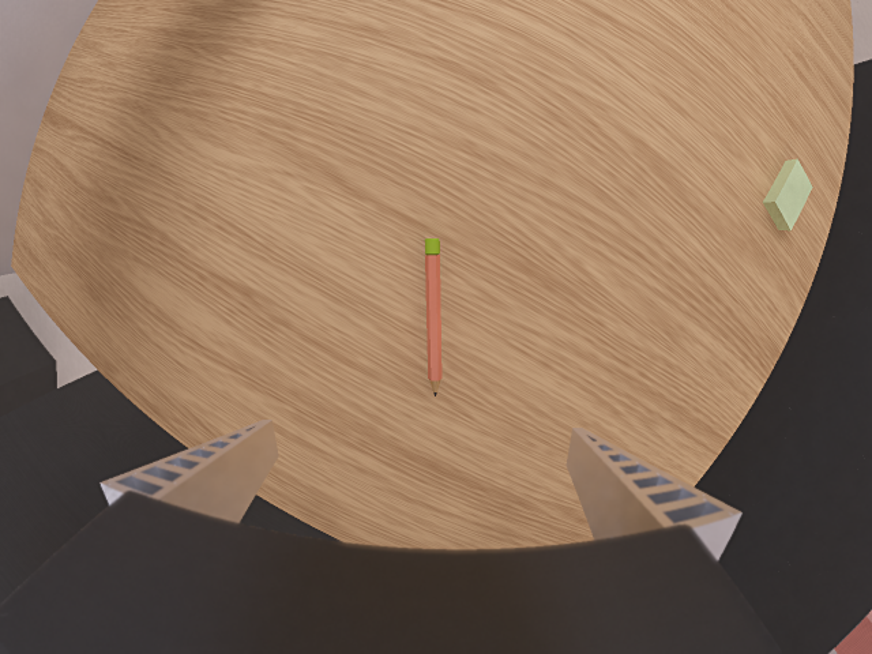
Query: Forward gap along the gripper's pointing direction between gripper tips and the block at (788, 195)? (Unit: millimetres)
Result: 100mm
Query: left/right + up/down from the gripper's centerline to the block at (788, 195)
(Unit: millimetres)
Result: Right 286mm, then up 132mm
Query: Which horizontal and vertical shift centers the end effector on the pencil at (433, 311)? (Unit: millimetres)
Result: Right 1mm, then up 29mm
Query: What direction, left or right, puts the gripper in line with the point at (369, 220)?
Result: Left
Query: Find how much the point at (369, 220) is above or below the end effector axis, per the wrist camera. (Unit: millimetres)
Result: Up 87mm
